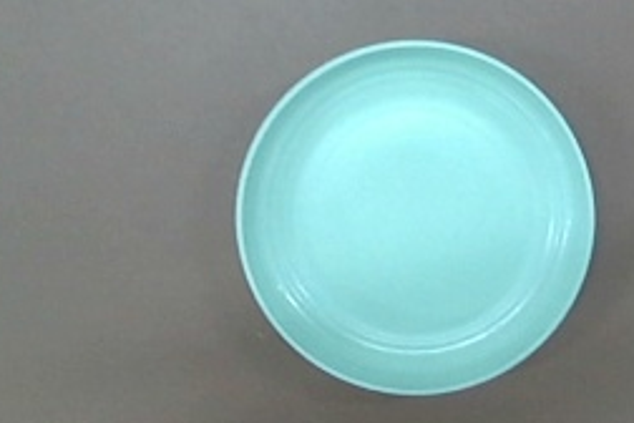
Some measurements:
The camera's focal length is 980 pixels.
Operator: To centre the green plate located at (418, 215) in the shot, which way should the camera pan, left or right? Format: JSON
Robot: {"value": "right"}
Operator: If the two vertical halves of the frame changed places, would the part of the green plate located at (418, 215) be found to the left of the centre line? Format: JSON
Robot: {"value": "yes"}
